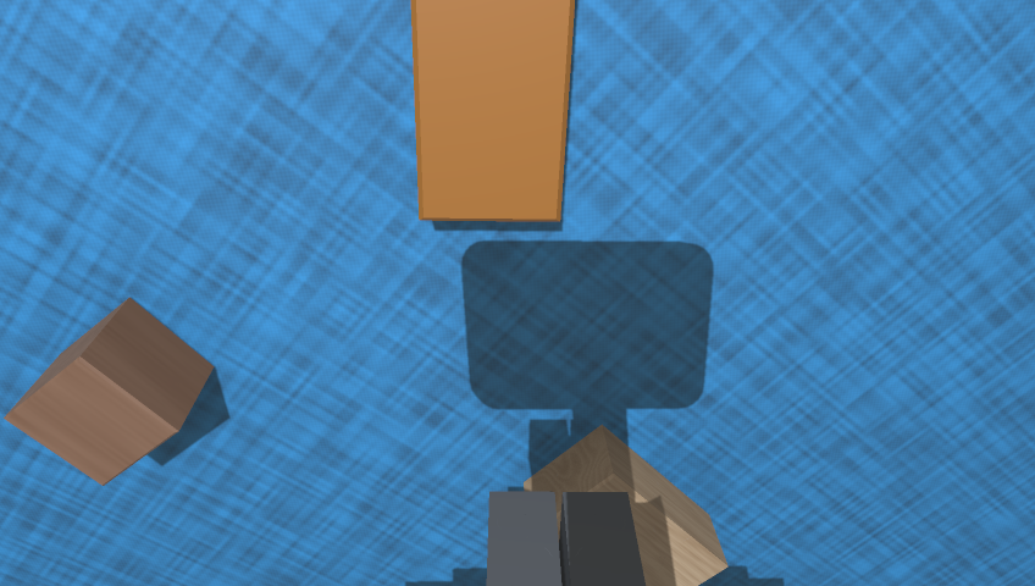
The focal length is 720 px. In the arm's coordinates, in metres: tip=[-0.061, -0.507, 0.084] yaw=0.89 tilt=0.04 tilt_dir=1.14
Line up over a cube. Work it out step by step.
Cube: at (114, 393)
Spot straight below the gripper: (523, 259)
Error right in the image ≈ -0.114 m
Error up in the image ≈ -0.024 m
Image right, in the arm's axes = (cos(yaw), sin(yaw)) = (cos(0.89), sin(0.89)) = (0.629, 0.777)
Image up, in the arm's axes = (-sin(yaw), cos(yaw)) = (-0.777, 0.629)
Move = error right × image right + error up × image up = -0.114 × (0.629, 0.777) + (-0.024) × (-0.777, 0.629) = (-0.053, -0.104) m
New position = tip + move = (-0.061, -0.507) + (-0.053, -0.104) = (-0.114, -0.611) m
Distance to move = √((-0.053)² + (-0.104)²) = 0.117 m
Lined up already (within 0.02 m)? 0.117 ≥ 0.02, so no
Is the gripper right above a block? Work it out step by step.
Block: at (491, 108)
Spot straight below the gripper: (523, 259)
Error right in the image ≈ -0.011 m
Error up in the image ≈ 0.053 m
Image right, in the arm's axes = (cos(yaw), sin(yaw)) = (cos(0.89), sin(0.89)) = (0.629, 0.777)
Image up, in the arm's axes = (-sin(yaw), cos(yaw)) = (-0.777, 0.629)
Move = error right × image right + error up × image up = -0.011 × (0.629, 0.777) + 0.053 × (-0.777, 0.629) = (-0.048, 0.025) m
New position = tip + move = (-0.061, -0.507) + (-0.048, 0.025) = (-0.109, -0.482) m
Distance to move = √((-0.048)² + 0.025²) = 0.054 m
Lined up (within 0.02 m)? 0.054 ≥ 0.02, so no
